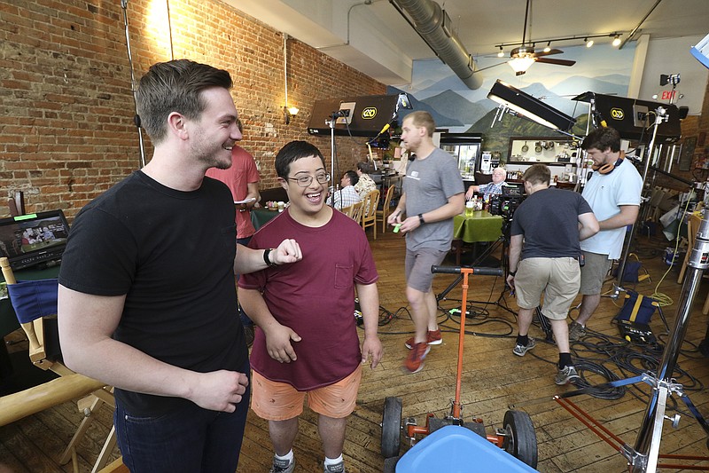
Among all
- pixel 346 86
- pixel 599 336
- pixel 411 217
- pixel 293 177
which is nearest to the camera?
pixel 293 177

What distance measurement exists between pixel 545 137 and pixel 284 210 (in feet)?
32.1

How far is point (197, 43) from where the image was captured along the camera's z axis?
465 cm

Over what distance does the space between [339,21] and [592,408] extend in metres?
6.52

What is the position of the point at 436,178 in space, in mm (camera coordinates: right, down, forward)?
(544, -382, 2365)

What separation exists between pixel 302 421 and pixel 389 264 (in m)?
3.13

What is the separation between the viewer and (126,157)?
4.02 metres

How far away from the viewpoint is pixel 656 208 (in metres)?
7.45

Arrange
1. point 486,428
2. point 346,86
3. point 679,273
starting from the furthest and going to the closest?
1. point 346,86
2. point 679,273
3. point 486,428

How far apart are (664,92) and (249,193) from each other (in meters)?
8.93

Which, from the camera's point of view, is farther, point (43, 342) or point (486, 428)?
point (486, 428)

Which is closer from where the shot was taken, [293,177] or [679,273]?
[293,177]

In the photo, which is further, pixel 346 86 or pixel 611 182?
pixel 346 86

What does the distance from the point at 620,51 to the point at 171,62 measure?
1091 cm

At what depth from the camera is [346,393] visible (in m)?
1.40

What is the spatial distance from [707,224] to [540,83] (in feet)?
32.1

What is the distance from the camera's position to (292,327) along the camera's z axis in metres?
1.31

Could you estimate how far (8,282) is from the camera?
1.29m

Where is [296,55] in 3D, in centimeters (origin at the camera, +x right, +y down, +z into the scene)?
(-106, -331, 652)

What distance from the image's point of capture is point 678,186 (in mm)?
7605

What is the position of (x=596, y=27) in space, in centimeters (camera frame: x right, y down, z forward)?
(503, -436, 743)

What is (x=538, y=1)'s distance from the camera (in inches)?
243

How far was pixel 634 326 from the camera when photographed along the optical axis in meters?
3.10
